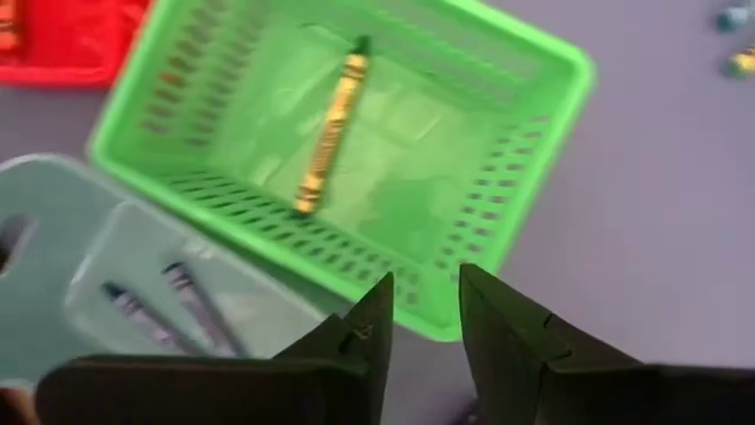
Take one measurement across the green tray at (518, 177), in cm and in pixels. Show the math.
Real size ≈ 15.3 cm
Edges: (149, 20), (528, 206)
Size in pixels = sqrt((528 - 149)^2 + (206 - 20)^2) = 422 px
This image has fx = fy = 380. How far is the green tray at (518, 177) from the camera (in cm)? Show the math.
Distance = focal length * real size / size in pixels = 380 * 15.3 / 422 = 13.8 cm
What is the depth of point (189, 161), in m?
0.18
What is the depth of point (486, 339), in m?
0.08
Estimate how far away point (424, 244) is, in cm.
19.2
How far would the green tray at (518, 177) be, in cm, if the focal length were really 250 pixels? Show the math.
Distance = focal length * real size / size in pixels = 250 * 15.3 / 422 = 9.1 cm
